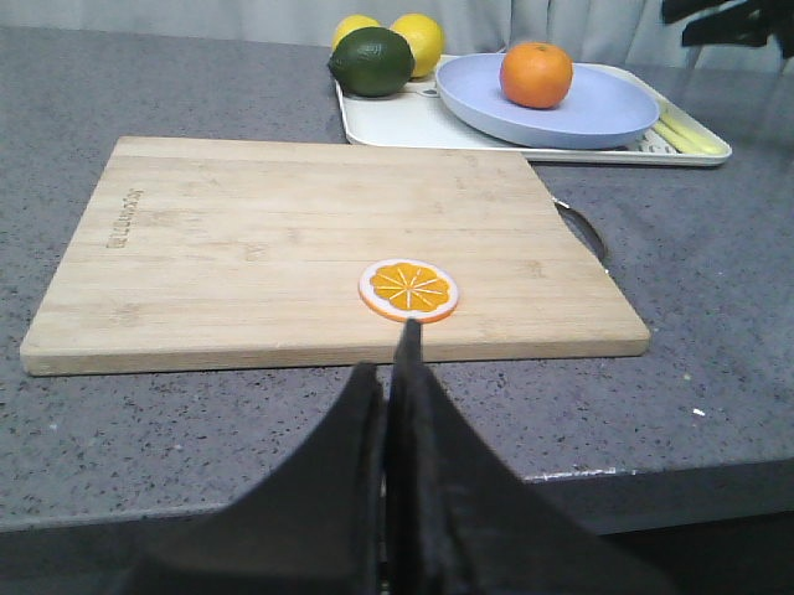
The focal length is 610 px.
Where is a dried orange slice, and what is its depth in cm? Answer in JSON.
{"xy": [401, 288], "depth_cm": 35.1}
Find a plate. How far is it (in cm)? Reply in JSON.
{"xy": [604, 112], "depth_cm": 65.5}
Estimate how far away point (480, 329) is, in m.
0.334
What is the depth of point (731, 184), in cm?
56.6
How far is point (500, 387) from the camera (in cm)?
32.3
